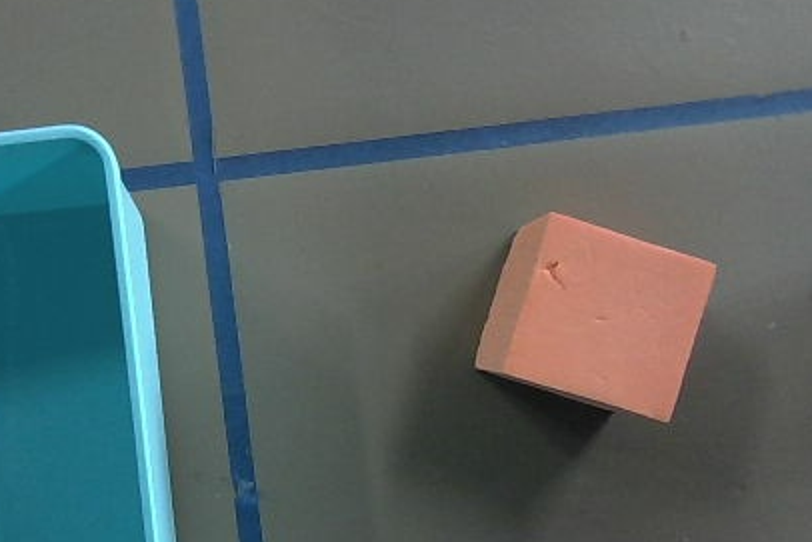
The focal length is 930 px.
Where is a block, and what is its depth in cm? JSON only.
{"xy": [597, 313], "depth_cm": 33.4}
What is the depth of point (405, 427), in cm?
39.1
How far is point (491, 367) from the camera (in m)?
0.353
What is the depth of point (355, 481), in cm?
39.1
